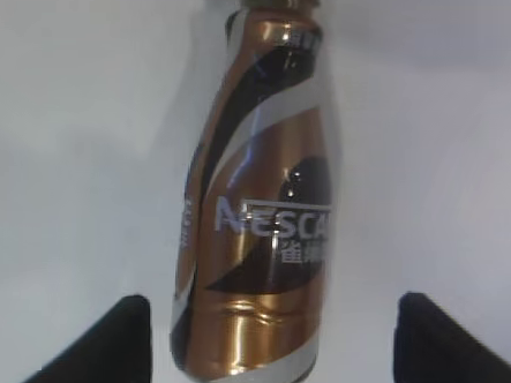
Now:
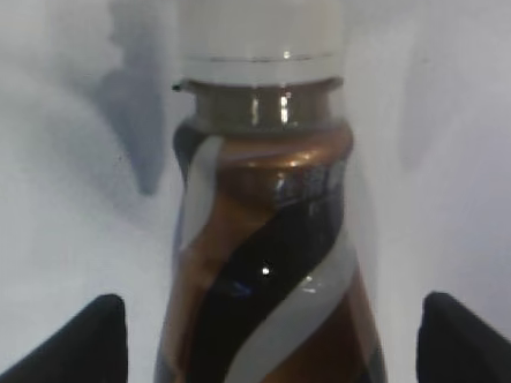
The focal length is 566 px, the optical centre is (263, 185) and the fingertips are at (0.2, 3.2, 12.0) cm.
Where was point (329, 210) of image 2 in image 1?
[302, 61]
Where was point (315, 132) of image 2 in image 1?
[300, 14]
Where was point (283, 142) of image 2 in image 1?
[282, 14]
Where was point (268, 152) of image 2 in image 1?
[274, 17]
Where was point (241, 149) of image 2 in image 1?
[259, 14]
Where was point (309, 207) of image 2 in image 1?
[289, 53]
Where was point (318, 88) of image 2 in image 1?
out of view
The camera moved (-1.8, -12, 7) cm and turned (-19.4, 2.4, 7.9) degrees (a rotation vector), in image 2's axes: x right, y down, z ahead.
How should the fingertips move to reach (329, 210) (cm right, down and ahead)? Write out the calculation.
Same point in image 1: (302, 61)
Lens distortion: small
With the camera's turn undone = (302, 61) rotated by (19.4, -2.4, -7.9) degrees = (248, -168)
Disparity in y = -168 - 210 = -378 px
Pixels from centre = -168 - 185 = -353 px
Depth = (focal length · move down - pixels from centre · move ahead) / disparity = (566 · (-12) - (-353) · 7) / (-378) = (-6792 - (-2471)) / (-378) = -4321 / (-378) = 11.4 cm
Right of the camera = (x - centre x) · depth / focal length = (329 - 263) · 11.4 / 566 = 1.3 cm
Down from the camera = (y - centre y) · depth / focal length = (210 - 185) · 11.4 / 566 = 0.5 cm
Offset = (right, down, depth) - fingertips = (1.3, 0.5, 11.4) - (0.2, 3.2, 12.0) = (1.1, -2.7, -0.6) cm
Would the fingertips close on that exact spot? no
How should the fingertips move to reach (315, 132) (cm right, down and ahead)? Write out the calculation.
Same point in image 1: (300, 14)
Lens distortion: small
With the camera's turn undone = (300, 14) rotated by (19.4, -2.4, -7.9) degrees = (238, -231)
Disparity in y = -231 - 132 = -363 px
Pixels from centre = -231 - 185 = -416 px
Depth = (focal length · move down - pixels from centre · move ahead) / disparity = (566 · (-12) - (-416) · 7) / (-363) = (-6792 - (-2912)) / (-363) = -3880 / (-363) = 10.7 cm
Right of the camera = (x - centre x) · depth / focal length = (315 - 263) · 10.7 / 566 = 1.0 cm
Down from the camera = (y - centre y) · depth / focal length = (132 - 185) · 10.7 / 566 = -1.0 cm
Offset = (right, down, depth) - fingertips = (1.0, -1.0, 10.7) - (0.2, 3.2, 12.0) = (0.8, -4.2, -1.3) cm
Would the fingertips close on that exact spot? no
